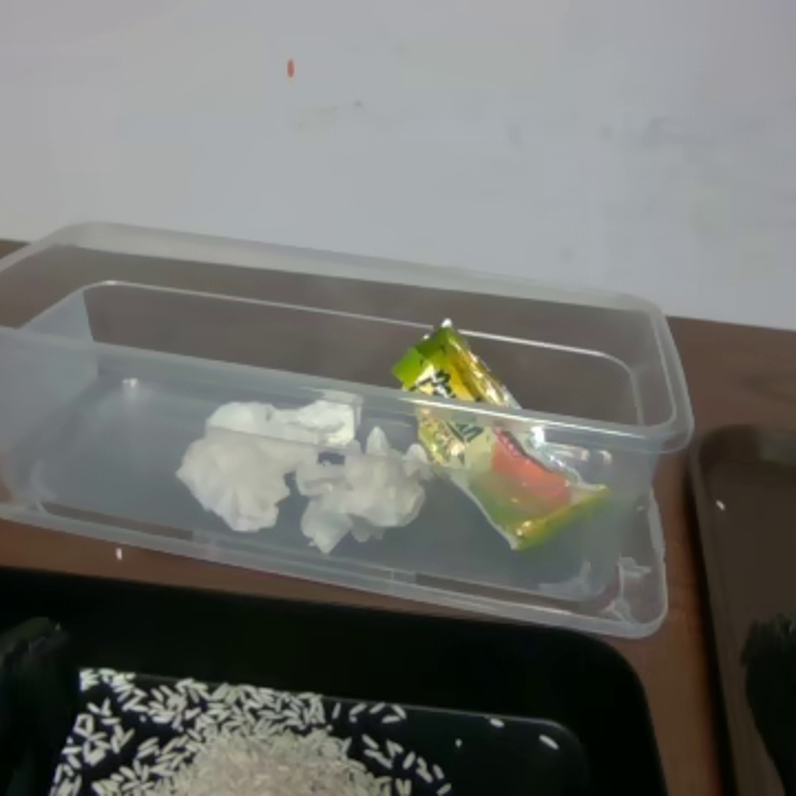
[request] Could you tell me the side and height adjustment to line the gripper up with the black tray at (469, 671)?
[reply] right 2.4 cm, down 13.6 cm
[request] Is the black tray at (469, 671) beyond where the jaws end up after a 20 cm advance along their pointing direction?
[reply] nope
